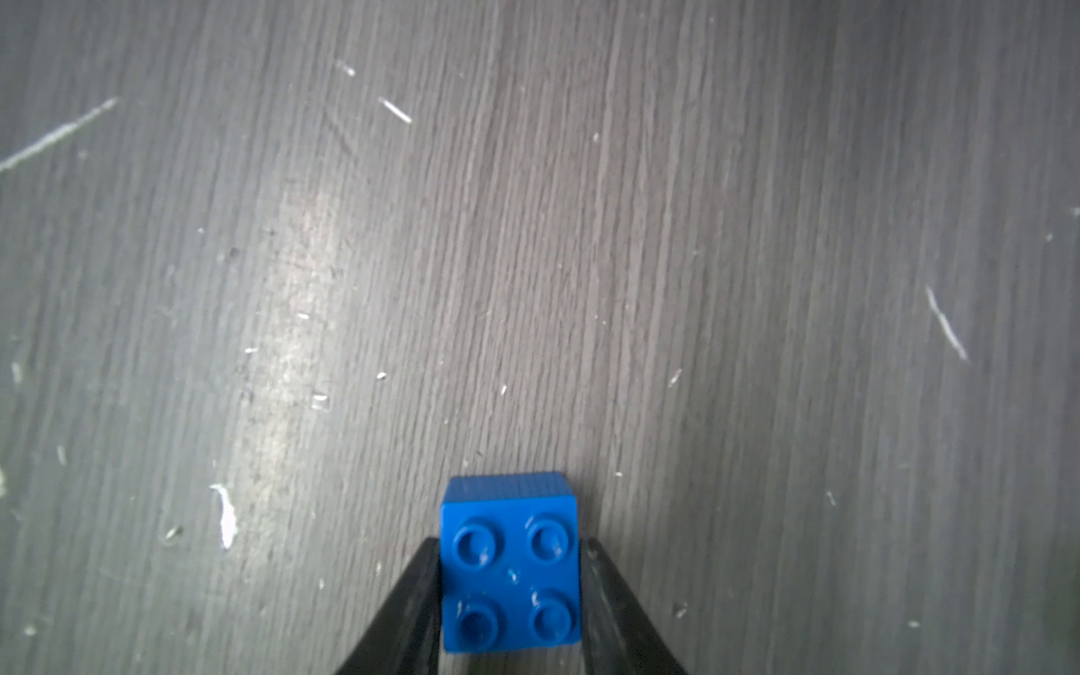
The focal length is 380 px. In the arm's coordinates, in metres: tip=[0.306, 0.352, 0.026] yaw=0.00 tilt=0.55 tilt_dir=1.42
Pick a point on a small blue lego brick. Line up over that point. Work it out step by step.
Small blue lego brick: pixel (511, 575)
Going straight down, the gripper lands at: (525, 556)
Gap right in the image ≈ -0.004 m
Gap up in the image ≈ 0.001 m
Image right, in the arm's axes = (cos(yaw), sin(yaw)) = (cos(0.00), sin(0.00)) = (1.000, 0.000)
Image up, in the arm's axes = (-sin(yaw), cos(yaw)) = (0.000, 1.000)
Move = gap right * image right + gap up * image up = -0.004 * (1.000, 0.000) + 0.001 * (0.000, 1.000) = (-0.004, 0.001) m
Goal = tip + move = (0.306, 0.352) + (-0.004, 0.001) = (0.302, 0.353) m
Length of the move = sqrt((-0.004)^2 + 0.001^2) = 0.004 m
Lined up before the move (within 0.02 m)? 0.004 < 0.02, so yes
